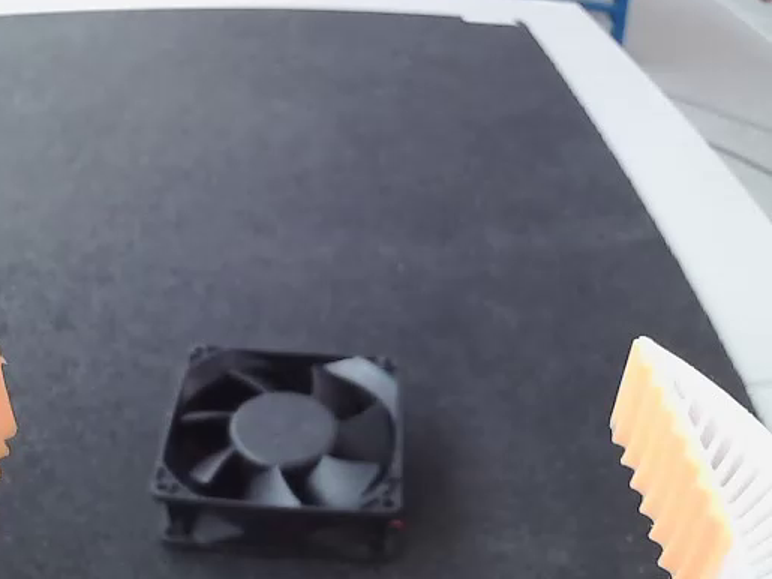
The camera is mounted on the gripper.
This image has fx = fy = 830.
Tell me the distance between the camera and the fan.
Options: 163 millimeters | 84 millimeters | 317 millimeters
317 millimeters

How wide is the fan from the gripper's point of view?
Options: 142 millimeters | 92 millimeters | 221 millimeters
92 millimeters

